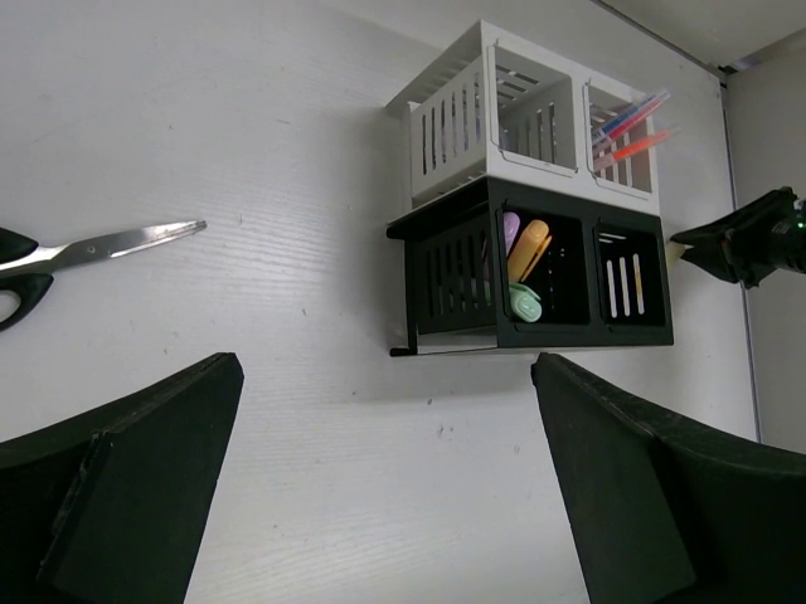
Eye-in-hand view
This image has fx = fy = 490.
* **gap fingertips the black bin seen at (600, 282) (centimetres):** 24.7
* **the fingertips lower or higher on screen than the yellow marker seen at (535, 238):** lower
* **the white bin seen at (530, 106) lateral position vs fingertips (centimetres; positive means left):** -10.6
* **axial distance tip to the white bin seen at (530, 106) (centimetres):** 29.1
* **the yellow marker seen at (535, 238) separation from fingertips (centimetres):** 20.7
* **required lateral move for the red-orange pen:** right
